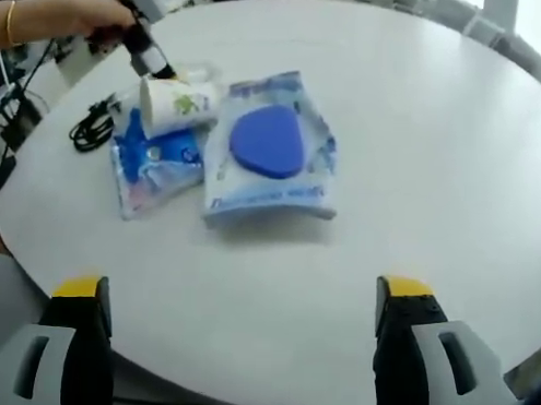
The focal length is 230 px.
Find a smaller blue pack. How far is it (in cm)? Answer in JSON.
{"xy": [154, 167], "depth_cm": 20.2}
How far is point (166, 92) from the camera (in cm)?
22.0
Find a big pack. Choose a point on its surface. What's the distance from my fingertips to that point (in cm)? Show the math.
Where the fingertips would meet: at (259, 273), depth ≈ 12.8 cm
Big pack: at (269, 145), depth ≈ 22.4 cm
Forward = object depth - fingertip depth = 22.4 - 12.8 = 9.6 cm
Right of the fingertips ≈ 1.7 cm
Down from the fingertips ≈ -8.9 cm
Straight-line distance = √(forward² + right² + down²) = √(9.6² + 1.7² + (-8.9)²) = 13.2 cm
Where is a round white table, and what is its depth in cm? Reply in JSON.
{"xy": [433, 118], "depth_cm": 23.6}
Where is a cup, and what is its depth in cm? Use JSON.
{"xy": [176, 103], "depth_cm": 22.5}
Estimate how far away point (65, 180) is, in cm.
27.9
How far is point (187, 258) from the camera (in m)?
0.19
